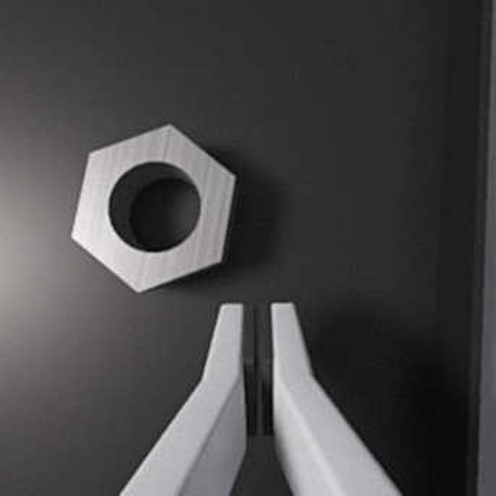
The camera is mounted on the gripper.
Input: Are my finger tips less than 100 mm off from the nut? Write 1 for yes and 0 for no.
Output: 1
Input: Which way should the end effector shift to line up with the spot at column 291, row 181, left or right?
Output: right
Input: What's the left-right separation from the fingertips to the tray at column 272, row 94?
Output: right 5 mm
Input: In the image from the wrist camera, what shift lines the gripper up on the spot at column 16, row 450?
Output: left 69 mm and down 45 mm
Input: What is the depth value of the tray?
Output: 144 mm
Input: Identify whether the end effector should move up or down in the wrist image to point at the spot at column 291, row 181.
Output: up
